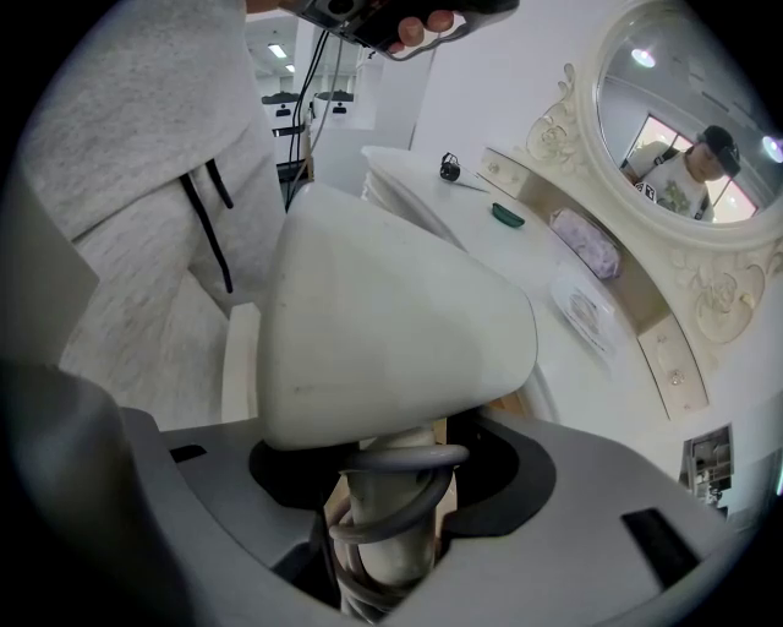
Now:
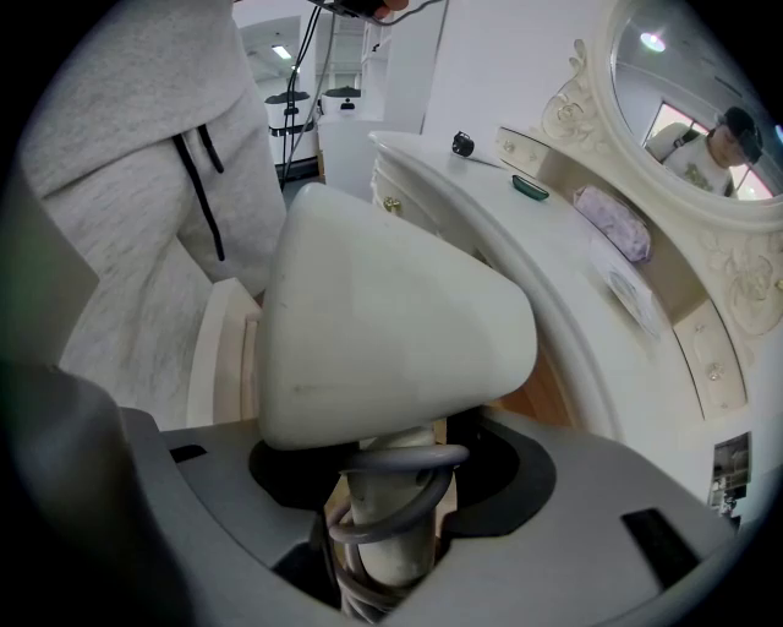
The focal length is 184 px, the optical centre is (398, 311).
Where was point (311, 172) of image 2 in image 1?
[302, 174]
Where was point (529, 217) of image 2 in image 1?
[501, 247]
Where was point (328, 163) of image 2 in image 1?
[319, 169]
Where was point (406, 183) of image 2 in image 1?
[395, 204]
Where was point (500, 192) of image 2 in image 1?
[479, 221]
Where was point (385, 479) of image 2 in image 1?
on the gripper
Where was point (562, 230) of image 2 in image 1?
[531, 257]
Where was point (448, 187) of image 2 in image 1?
[432, 218]
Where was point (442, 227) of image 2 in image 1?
hidden
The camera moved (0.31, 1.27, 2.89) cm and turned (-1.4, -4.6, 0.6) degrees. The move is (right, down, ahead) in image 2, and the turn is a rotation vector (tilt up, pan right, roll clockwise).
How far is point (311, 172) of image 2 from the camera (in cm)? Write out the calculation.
Same point in image 1: (302, 174)
Lens distortion: too large to triangulate
Depth ≈ 192.0 cm
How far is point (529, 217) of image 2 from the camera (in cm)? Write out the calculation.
Same point in image 1: (501, 247)
Lens distortion: too large to triangulate
Depth ≈ 14.4 cm
